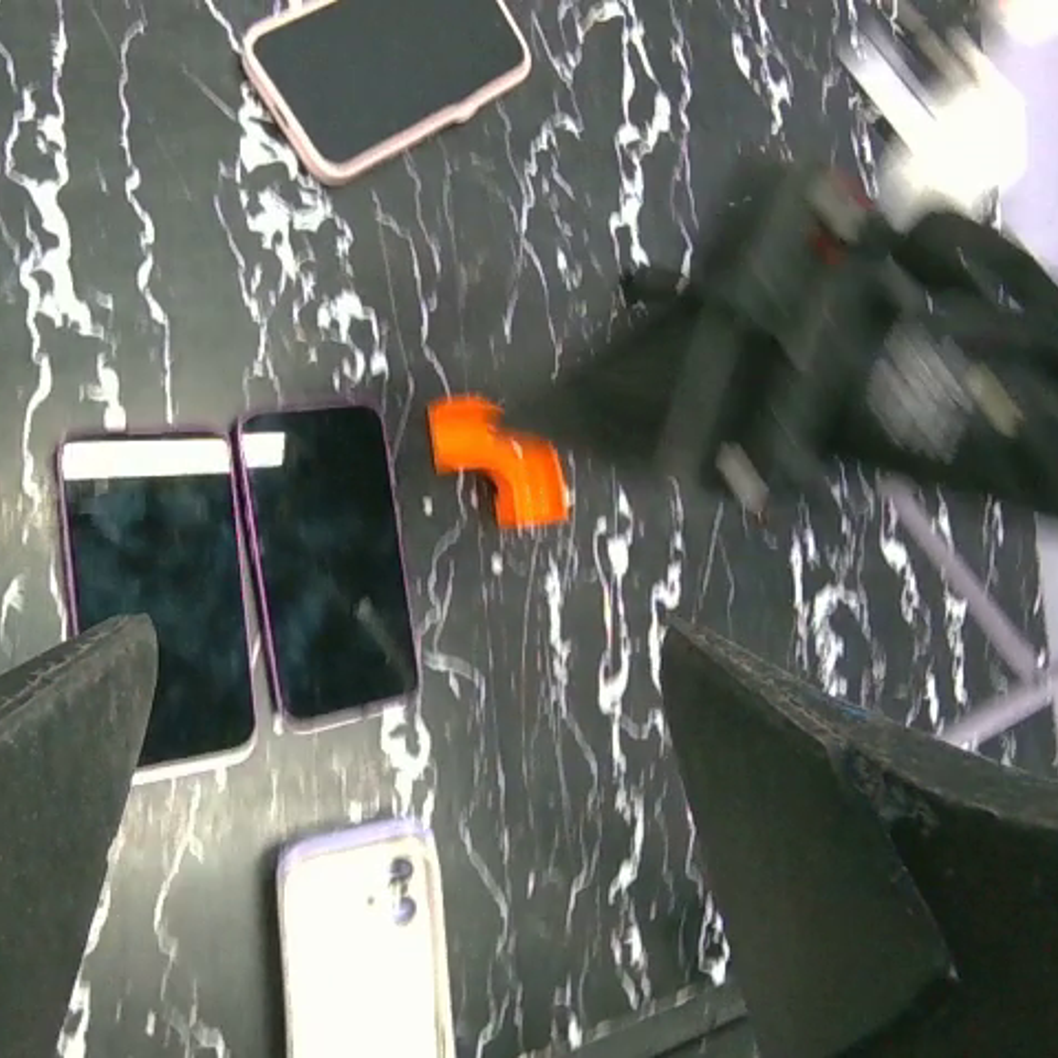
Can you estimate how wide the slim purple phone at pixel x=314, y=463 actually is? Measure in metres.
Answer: 0.07
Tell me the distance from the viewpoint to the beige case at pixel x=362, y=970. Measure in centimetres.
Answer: 38
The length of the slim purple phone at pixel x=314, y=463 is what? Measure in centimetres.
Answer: 14
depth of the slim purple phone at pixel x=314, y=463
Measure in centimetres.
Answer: 40
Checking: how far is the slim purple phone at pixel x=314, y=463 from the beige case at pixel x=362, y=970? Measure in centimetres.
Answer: 23
